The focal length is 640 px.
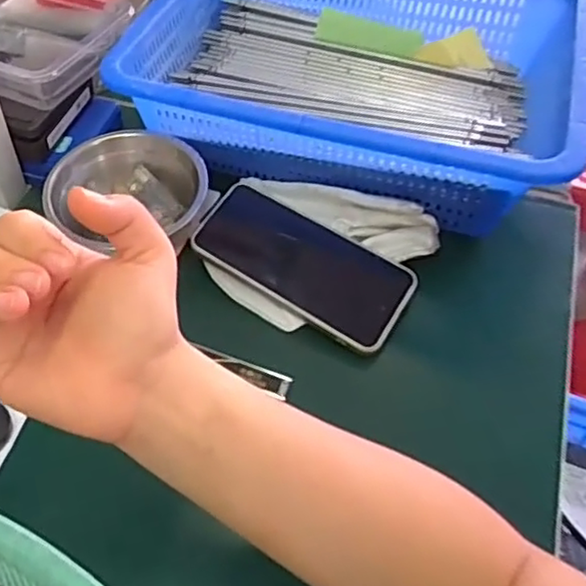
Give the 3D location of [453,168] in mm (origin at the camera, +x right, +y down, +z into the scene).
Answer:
(104, -87, 464)

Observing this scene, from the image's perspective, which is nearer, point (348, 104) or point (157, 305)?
point (157, 305)

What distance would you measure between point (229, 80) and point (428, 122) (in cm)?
17.1

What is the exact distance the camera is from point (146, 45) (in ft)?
1.709

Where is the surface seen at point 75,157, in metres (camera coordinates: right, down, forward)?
(-0.173, -0.107, 0.481)

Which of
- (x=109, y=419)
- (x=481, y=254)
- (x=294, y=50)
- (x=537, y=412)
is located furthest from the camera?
(x=294, y=50)

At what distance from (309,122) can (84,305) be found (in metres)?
0.236

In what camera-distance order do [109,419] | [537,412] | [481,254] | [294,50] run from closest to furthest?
[109,419]
[537,412]
[481,254]
[294,50]

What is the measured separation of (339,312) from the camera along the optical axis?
47.0 cm

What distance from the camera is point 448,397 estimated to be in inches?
18.33

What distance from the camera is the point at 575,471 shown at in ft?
2.727

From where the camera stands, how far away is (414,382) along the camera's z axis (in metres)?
0.473

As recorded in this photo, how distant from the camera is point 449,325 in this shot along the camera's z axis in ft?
1.612

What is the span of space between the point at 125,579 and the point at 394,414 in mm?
206

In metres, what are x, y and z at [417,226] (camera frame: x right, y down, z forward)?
(0.087, -0.053, 0.507)

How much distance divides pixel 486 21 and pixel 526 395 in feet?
1.136

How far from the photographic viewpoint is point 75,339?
10.51 inches

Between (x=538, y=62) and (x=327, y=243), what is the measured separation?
10.33 inches

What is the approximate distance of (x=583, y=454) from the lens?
85.6 centimetres

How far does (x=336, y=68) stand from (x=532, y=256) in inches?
8.75

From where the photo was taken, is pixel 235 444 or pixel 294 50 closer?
pixel 235 444

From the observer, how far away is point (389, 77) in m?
0.580

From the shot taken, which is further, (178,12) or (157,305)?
(178,12)
